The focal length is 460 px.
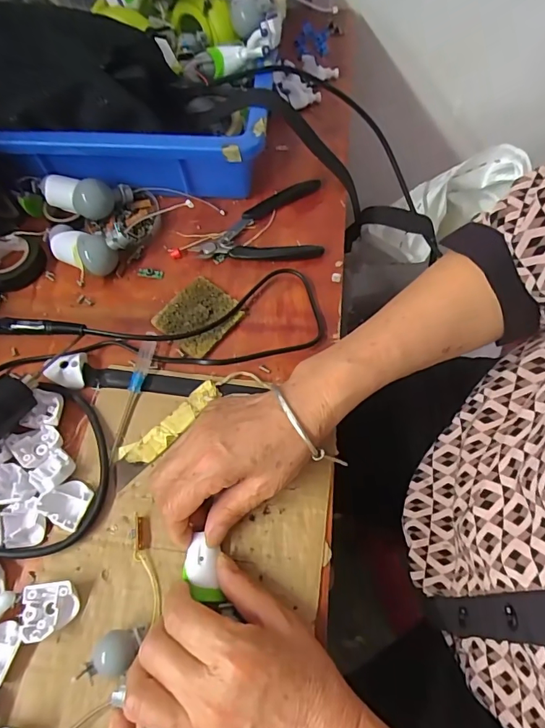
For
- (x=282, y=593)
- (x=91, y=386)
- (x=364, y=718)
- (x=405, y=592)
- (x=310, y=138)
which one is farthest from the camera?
(x=405, y=592)

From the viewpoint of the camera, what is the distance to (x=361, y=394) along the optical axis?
0.308 m

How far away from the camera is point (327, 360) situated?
0.311 meters

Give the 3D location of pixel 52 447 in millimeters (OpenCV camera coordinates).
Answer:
(-170, 64, 354)

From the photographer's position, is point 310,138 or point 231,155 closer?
point 231,155

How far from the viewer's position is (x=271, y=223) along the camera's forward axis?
1.503ft

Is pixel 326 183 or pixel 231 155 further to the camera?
pixel 326 183

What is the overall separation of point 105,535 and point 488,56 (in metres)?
0.839

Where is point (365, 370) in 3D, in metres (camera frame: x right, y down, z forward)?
(0.062, 0.004, 0.305)

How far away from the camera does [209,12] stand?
51.9 centimetres

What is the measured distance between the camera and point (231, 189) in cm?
45.4

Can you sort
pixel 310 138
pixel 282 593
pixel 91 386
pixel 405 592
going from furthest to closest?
pixel 405 592 → pixel 310 138 → pixel 91 386 → pixel 282 593

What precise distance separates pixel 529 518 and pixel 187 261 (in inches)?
13.58

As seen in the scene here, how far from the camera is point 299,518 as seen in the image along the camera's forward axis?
1.078 ft

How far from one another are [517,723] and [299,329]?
29.4cm

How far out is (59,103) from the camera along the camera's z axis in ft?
1.350

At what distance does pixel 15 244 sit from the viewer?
45.1 cm

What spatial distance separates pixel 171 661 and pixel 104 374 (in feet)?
0.735

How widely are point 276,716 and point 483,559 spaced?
14.3cm

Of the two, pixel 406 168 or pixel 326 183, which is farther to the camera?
pixel 406 168

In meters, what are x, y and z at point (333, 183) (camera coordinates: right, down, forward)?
(0.062, -0.183, 0.468)

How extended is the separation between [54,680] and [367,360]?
28.8 cm

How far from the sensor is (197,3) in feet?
1.684
